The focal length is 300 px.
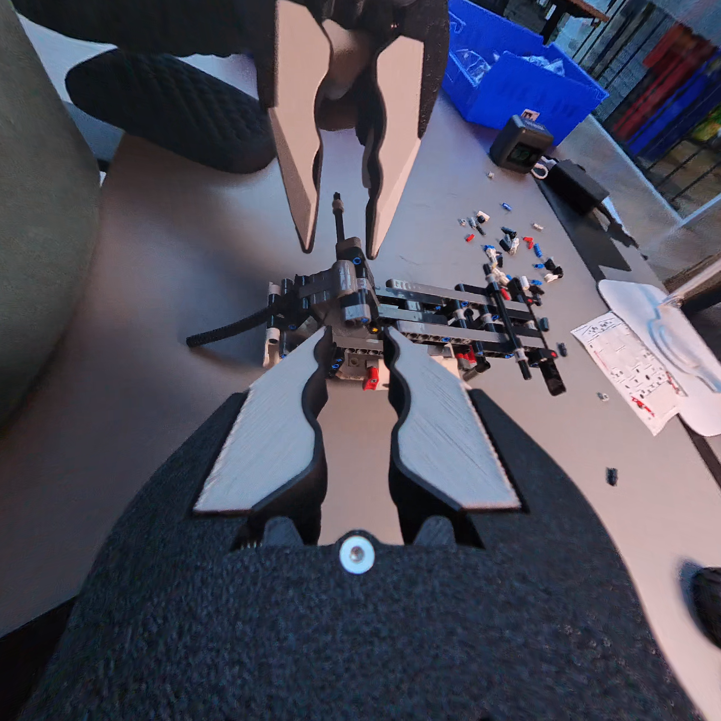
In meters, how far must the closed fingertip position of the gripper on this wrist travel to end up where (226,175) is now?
0.26

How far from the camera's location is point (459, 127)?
0.54 m

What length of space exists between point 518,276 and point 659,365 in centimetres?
20.3

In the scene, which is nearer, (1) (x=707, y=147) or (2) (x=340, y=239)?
(2) (x=340, y=239)

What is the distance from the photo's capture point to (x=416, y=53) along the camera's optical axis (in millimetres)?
150

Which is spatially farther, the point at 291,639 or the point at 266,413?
the point at 266,413

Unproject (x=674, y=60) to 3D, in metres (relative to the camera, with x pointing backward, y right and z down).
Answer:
(-3.304, 3.427, -3.275)

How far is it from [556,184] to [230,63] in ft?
1.80

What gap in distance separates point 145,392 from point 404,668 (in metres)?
0.20

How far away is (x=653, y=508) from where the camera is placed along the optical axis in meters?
0.27

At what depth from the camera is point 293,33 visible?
0.14m

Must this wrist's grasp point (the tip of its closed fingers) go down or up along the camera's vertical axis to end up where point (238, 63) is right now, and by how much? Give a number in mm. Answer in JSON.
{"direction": "up", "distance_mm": 378}

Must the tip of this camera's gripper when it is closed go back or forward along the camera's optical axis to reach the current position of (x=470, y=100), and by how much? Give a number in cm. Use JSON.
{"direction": "forward", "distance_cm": 37.9}

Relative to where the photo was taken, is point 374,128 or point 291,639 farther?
point 374,128

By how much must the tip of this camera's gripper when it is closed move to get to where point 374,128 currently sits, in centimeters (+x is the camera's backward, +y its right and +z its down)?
(-1.3, 0.8, -11.3)

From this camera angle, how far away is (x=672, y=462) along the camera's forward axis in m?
0.31

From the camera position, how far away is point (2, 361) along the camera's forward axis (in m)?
0.15

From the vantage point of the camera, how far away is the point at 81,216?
0.681 ft

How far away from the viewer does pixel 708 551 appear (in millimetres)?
267

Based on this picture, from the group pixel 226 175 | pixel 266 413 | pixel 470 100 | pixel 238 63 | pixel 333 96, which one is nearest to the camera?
pixel 266 413

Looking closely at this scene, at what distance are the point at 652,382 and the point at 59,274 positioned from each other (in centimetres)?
55.4

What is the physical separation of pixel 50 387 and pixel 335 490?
0.17 metres

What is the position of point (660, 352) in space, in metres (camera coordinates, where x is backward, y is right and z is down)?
(-0.391, 0.389, -0.010)

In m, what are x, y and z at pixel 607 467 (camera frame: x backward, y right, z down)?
(-0.276, 0.225, 0.098)

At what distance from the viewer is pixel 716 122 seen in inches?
126.61

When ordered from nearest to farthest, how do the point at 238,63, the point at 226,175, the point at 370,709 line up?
the point at 370,709 → the point at 226,175 → the point at 238,63

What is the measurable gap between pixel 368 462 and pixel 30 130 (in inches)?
11.10
